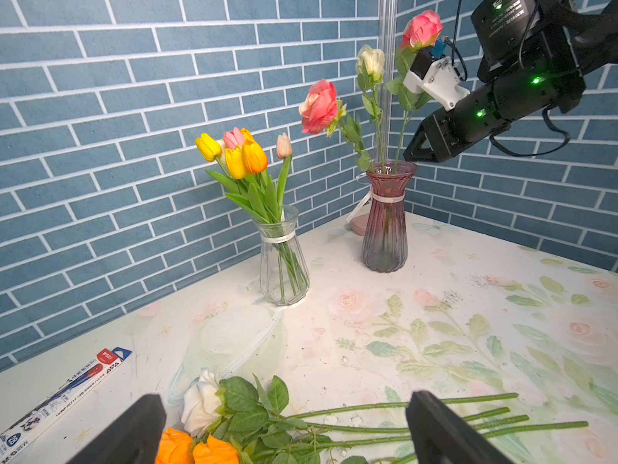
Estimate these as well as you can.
What lateral and vertical jog brings the TCP onto the line toward the white rose at [201, 398]? Roughly is fine. Spell it out. -> Left by ten centimetres, then down by twenty-two centimetres
How far does the white rose at [201, 398] lie from the point of view of this shot? Roughly is fine. Spell it out. -> Thirty-three centimetres
